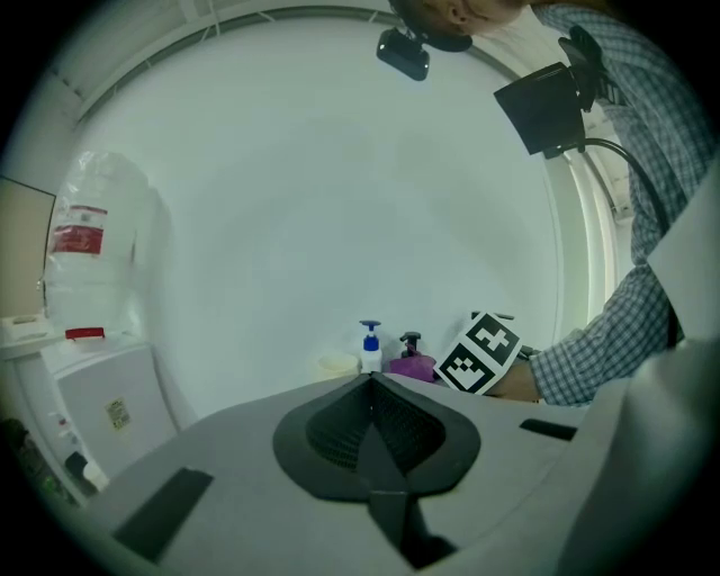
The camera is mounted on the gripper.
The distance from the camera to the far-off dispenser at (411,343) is 36.7 centimeters.
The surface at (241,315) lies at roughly 32.5 centimeters from the camera.
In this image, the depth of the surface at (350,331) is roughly 36.0 centimeters.
